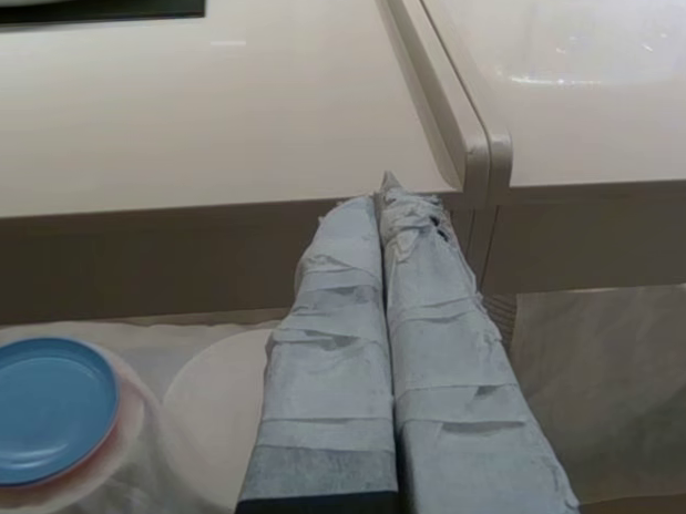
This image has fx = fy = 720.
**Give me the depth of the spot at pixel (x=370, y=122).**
50.3 cm

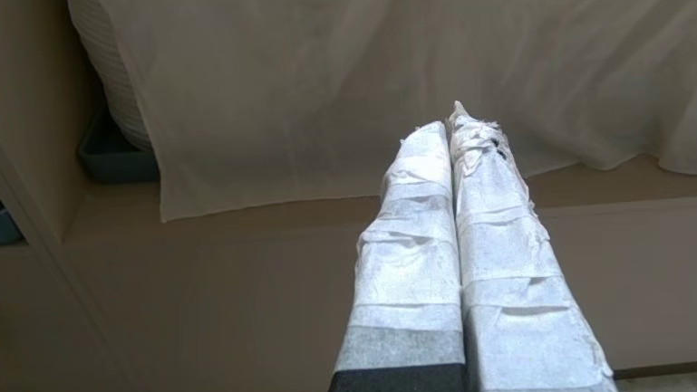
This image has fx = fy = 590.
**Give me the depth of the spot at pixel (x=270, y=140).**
63.6 cm

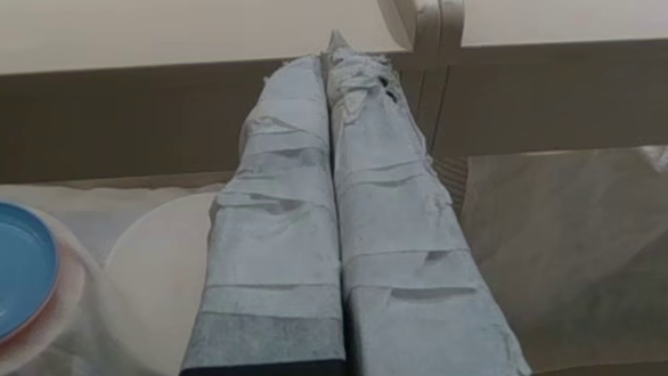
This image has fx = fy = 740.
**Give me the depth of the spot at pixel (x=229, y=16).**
45.6 cm

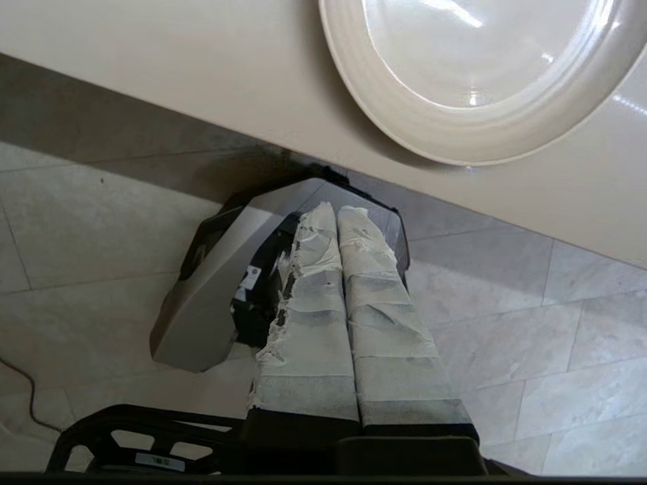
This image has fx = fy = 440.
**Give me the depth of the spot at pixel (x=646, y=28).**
26.7 cm

